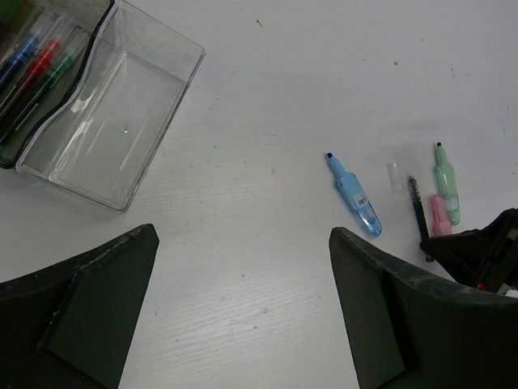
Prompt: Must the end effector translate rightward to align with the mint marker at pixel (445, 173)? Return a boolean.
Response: true

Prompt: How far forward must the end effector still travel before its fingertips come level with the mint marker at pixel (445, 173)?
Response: 8.6 in

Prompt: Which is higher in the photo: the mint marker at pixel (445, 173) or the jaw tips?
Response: the mint marker at pixel (445, 173)

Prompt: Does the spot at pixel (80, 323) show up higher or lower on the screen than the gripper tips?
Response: lower

